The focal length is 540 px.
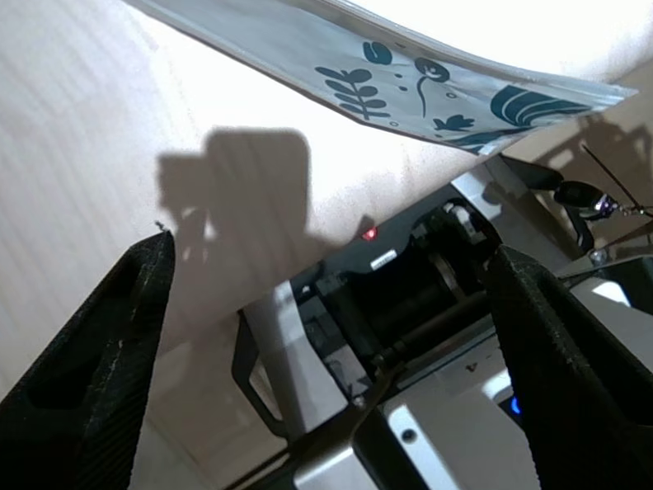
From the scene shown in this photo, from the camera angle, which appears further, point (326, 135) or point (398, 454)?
point (398, 454)

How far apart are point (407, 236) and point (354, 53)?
56.5 centimetres

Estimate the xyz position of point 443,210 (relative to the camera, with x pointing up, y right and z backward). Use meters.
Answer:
(0.051, 0.178, -0.840)

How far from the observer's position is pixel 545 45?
267 mm

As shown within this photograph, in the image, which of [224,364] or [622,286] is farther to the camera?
[224,364]

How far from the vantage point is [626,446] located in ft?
0.241

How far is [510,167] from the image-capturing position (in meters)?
0.794

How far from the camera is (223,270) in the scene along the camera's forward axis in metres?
0.267

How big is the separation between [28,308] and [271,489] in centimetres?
23.2

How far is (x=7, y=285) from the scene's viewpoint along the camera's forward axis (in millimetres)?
254

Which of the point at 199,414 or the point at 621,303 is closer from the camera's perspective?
the point at 621,303

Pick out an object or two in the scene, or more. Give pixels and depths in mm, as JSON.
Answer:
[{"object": "printed bag", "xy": [411, 85], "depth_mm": 258}]

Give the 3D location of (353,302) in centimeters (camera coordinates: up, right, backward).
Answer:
(-8.9, 4.1, -83.2)

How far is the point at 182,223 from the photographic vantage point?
0.851 ft

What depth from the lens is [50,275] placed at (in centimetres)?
25.6

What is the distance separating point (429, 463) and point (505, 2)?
306 mm

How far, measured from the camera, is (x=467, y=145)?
0.274 metres

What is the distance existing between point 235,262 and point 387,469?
0.223 metres
